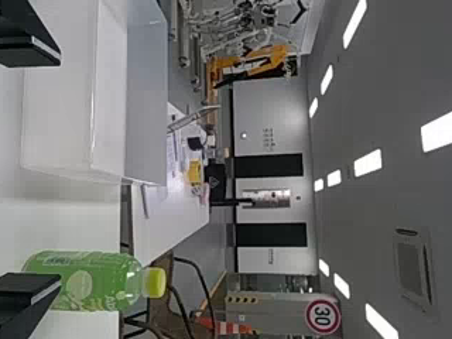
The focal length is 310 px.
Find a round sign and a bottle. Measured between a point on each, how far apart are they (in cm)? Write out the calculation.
Round sign: pixel (324, 317), depth ~ 416.9 cm
Bottle: pixel (106, 278), depth ~ 31.3 cm
Difference in the image plane ~ 259.3 cm
Depth difference = 416.9 - 31.3 = 385.6 cm
Total distance = sqrt(difference in the image plane**2 + depth difference**2) = sqrt(259.3**2 + 385.6**2) = 464.7 cm
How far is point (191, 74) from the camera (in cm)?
486.9
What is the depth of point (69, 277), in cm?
31.6
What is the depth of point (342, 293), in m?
6.522
